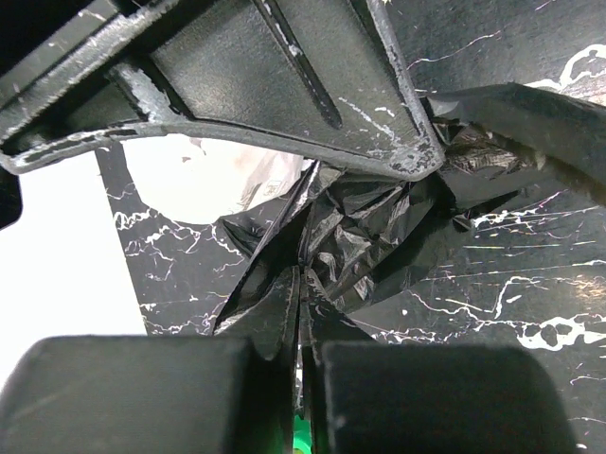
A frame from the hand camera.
### Which is at less depth: point (x=151, y=300) or point (x=415, y=295)?
point (x=415, y=295)

### Which is at less depth: point (x=127, y=53) or point (x=51, y=205)?
point (x=127, y=53)

### Which is at less depth: point (x=529, y=78) or point (x=46, y=79)?
point (x=46, y=79)

